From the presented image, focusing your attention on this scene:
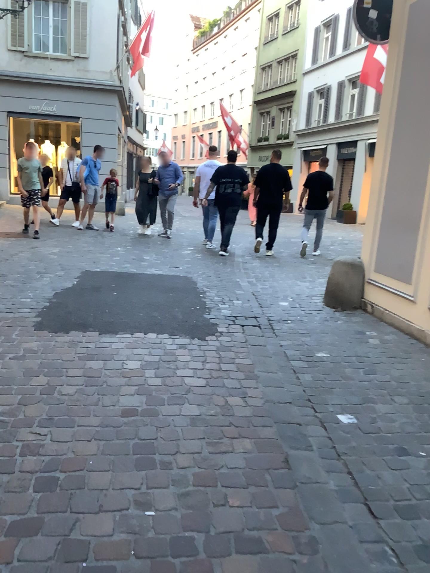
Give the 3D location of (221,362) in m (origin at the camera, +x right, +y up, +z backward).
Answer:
(0.05, -0.55, -3.18)

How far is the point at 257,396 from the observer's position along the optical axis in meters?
2.73

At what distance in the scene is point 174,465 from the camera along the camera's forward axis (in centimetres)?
200

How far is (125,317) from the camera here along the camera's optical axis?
3914 mm

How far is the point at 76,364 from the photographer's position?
293 centimetres

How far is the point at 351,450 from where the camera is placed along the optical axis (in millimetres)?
2240

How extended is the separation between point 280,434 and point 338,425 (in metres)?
0.34

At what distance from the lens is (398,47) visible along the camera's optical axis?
13.1ft

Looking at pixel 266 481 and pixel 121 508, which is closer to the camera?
pixel 121 508

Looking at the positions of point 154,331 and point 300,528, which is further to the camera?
point 154,331

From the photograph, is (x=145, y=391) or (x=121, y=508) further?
(x=145, y=391)

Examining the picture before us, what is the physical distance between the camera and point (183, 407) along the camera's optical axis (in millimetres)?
2510

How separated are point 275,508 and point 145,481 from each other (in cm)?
51

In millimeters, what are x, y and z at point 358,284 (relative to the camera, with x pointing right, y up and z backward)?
(1401, -40, -4652)

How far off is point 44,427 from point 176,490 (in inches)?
29.1

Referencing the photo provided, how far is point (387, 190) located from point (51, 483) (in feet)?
11.7

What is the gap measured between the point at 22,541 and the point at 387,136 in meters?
3.96

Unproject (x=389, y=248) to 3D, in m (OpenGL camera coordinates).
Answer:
(1.53, 0.28, -4.18)

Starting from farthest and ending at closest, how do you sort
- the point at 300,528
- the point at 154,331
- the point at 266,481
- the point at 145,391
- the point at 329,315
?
the point at 329,315, the point at 154,331, the point at 145,391, the point at 266,481, the point at 300,528

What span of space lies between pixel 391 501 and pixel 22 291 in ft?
12.2

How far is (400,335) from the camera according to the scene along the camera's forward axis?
3861 millimetres

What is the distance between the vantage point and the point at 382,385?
2945 mm

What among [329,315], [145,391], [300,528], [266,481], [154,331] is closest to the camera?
[300,528]
